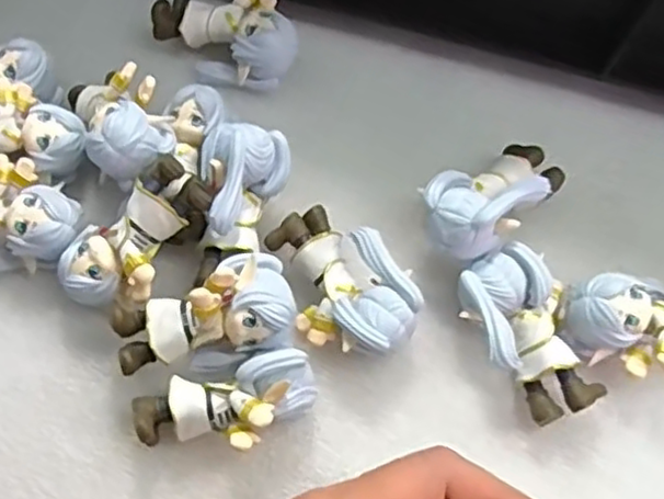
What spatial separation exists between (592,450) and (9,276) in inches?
8.97

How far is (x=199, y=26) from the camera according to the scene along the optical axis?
12.43 inches

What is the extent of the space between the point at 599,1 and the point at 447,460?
20.6 centimetres

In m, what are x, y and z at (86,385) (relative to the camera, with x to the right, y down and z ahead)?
(-0.092, 0.051, 0.271)

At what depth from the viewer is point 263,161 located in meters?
0.28

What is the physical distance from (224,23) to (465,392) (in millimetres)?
179

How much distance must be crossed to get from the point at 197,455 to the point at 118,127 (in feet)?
0.40

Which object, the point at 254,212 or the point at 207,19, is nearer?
the point at 254,212

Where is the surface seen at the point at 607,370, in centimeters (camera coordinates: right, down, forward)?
(10.1, 4.5, 28.8)

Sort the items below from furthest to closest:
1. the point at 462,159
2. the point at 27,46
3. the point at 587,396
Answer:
the point at 462,159
the point at 27,46
the point at 587,396

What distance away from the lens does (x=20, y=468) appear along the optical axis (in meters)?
0.26

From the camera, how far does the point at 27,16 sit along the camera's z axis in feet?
1.10

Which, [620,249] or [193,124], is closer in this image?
[193,124]

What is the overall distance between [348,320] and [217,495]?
77 millimetres

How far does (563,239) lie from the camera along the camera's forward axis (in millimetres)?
318

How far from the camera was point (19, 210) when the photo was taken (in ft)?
0.87

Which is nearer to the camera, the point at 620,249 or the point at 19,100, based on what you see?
the point at 19,100

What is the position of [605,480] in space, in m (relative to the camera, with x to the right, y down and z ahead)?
(0.096, 0.082, 0.275)

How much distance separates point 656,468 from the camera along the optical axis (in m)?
0.28

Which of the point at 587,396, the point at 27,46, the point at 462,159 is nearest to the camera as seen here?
the point at 587,396

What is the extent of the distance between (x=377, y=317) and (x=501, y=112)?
0.421ft

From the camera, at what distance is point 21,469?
0.837 ft

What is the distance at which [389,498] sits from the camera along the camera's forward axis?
210 millimetres
